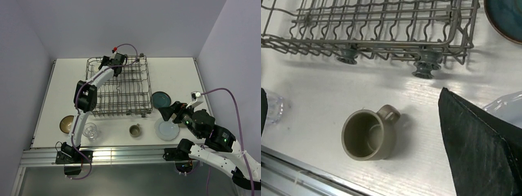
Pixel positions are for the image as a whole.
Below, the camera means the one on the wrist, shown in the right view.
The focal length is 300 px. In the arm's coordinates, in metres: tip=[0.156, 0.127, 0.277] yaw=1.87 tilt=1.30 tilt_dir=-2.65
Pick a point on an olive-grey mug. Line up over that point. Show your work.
Olive-grey mug: at (369, 134)
Going straight down, the gripper lands at: (485, 144)
Gap right in the picture ≈ -0.160 m
Gap up in the picture ≈ 0.020 m
Picture right, in the arm's axes = (cos(yaw), sin(yaw)) = (cos(1.87), sin(1.87)) = (-0.295, 0.956)
Picture up, in the arm's axes = (-sin(yaw), cos(yaw)) = (-0.956, -0.295)
Move = gap right × picture right + gap up × picture up = -0.160 × (-0.295, 0.956) + 0.020 × (-0.956, -0.295) = (0.028, -0.159) m
Goal = tip + move = (0.156, 0.127) + (0.028, -0.159) = (0.184, -0.032) m
Length of the move = √(0.028² + (-0.159)²) = 0.161 m
Lined up before the move (within 0.02 m)? 0.161 ≥ 0.02, so no
